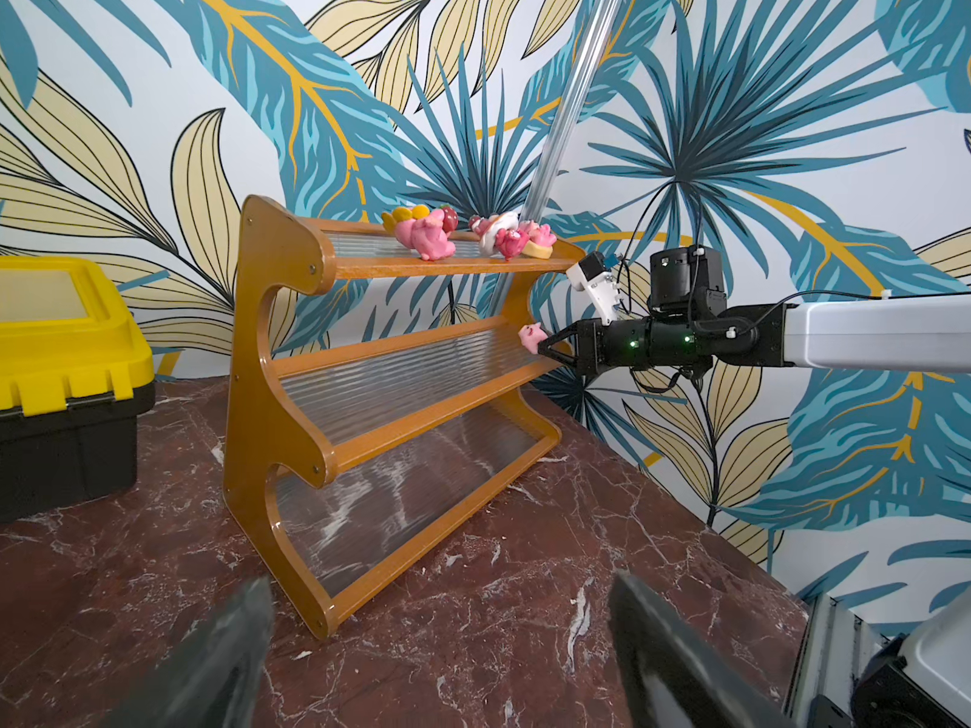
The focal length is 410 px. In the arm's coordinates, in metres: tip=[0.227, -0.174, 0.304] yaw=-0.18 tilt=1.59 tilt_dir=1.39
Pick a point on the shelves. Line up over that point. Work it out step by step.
Shelves: pixel (292, 365)
Spot straight below the gripper: below the picture
Offset right in the picture ≈ -0.110 m
Offset up in the picture ≈ 0.307 m
Picture right, in the arm's axes = (cos(yaw), sin(yaw)) = (cos(-0.18), sin(-0.18)) = (0.984, -0.179)
Picture up, in the arm's axes = (-sin(yaw), cos(yaw)) = (0.179, 0.984)
Move = offset right × picture right + offset up × picture up = -0.110 × (0.984, -0.179) + 0.307 × (0.179, 0.984) = (-0.053, 0.322) m
Goal = tip + move = (0.227, -0.174) + (-0.053, 0.322) = (0.174, 0.148) m
Distance to move = √((-0.053)² + 0.322²) = 0.326 m
Lined up to begin with (within 0.02 m)? 0.326 ≥ 0.02, so no
